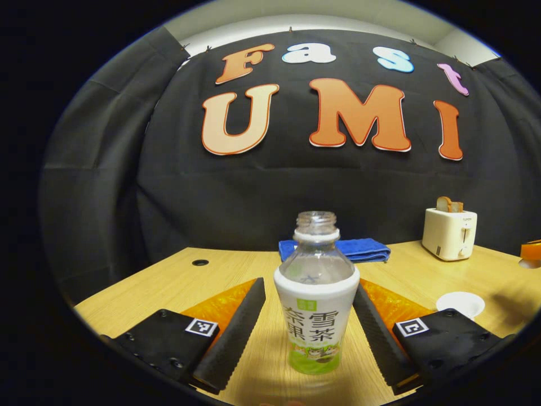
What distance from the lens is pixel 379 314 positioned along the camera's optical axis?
74 mm

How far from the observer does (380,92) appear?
474mm

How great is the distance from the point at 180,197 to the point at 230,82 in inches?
23.33

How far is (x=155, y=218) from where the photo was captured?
0.698m

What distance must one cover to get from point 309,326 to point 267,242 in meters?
0.533

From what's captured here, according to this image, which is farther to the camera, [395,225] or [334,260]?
[395,225]

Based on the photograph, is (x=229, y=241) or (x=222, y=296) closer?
(x=222, y=296)

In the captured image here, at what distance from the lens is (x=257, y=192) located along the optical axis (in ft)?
2.004

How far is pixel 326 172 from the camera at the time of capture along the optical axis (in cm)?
56.0

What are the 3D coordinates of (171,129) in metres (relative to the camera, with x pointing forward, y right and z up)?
(0.665, -0.466, 0.366)

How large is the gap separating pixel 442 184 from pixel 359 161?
1.318 ft

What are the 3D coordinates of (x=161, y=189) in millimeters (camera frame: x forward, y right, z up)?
(682, -482, 69)

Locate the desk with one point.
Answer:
(181,282)

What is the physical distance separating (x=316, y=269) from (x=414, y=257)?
19.71 inches

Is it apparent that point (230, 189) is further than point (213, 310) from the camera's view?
Yes

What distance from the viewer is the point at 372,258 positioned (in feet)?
1.454

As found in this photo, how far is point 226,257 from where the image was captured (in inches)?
23.05

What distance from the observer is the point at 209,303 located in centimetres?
10.4
